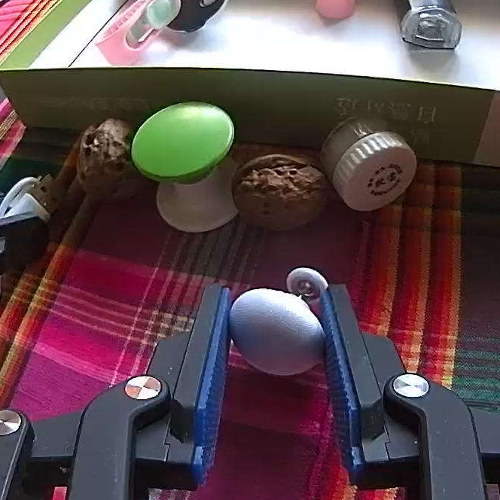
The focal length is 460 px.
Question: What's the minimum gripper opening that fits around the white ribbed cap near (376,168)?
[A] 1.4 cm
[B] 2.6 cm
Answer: [B]

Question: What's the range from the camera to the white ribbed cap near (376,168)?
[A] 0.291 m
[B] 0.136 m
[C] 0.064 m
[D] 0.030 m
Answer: [B]

